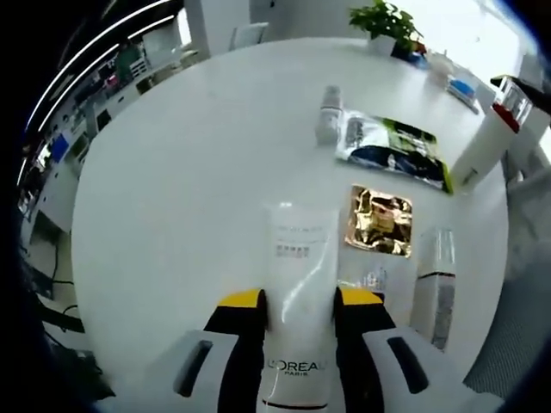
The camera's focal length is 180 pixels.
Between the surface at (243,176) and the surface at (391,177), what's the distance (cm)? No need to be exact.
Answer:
roughly 15 cm
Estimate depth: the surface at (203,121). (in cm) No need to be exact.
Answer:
roughly 24 cm
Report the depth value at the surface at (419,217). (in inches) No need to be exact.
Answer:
roughly 6 in
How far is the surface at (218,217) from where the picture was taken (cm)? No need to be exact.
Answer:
roughly 15 cm
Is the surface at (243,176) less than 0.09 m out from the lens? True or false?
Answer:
false
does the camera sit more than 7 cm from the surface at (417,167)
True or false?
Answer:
true
